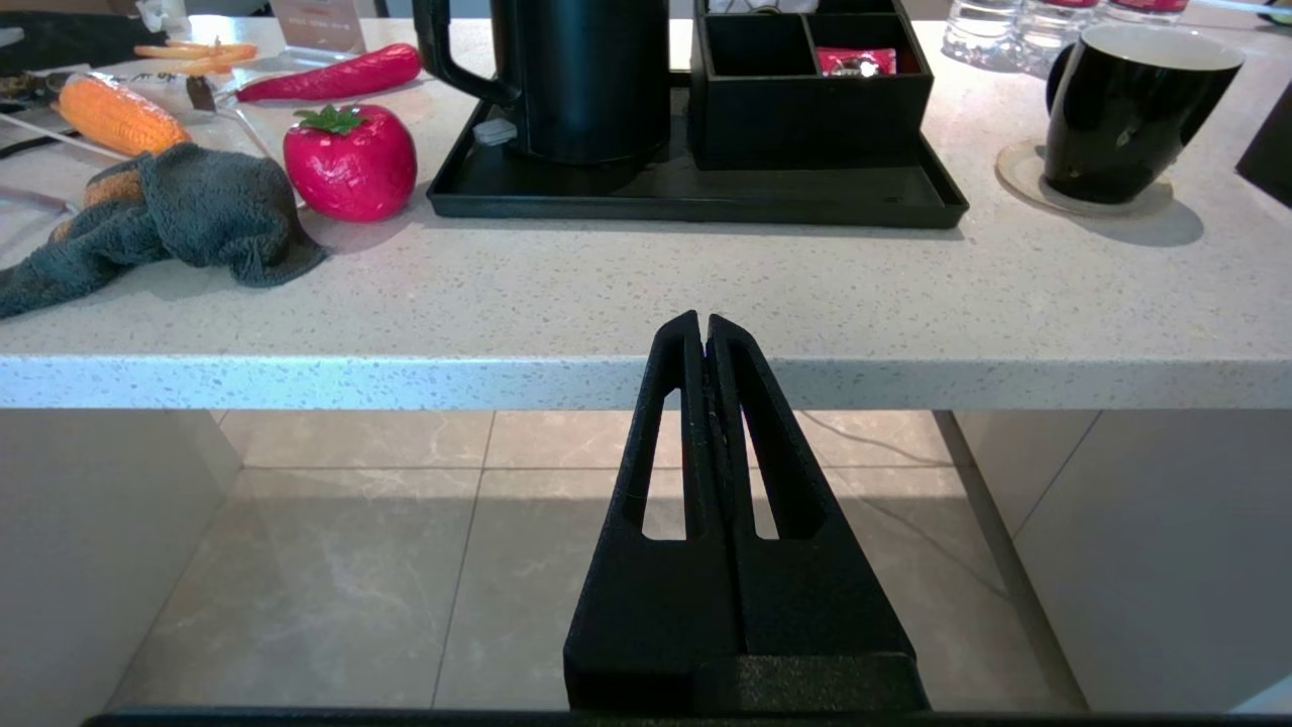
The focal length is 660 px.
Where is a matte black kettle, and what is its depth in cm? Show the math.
Position in the image: (580, 48)
Endpoints: (445, 82), (668, 82)
Apparent span = 668 - 445 = 223 px
Physical span ≈ 16.6 cm
Distance from the camera = focal length × physical span / apparent span = 660 × 16.6 / 223 = 49.1 cm
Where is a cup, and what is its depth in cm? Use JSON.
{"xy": [1142, 77], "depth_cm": 40.2}
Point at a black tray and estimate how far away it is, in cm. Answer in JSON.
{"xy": [894, 193], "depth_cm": 47.8}
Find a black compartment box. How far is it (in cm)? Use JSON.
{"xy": [782, 117], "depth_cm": 49.3}
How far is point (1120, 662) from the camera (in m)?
0.925
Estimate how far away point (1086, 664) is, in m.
1.000
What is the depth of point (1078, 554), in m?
1.017
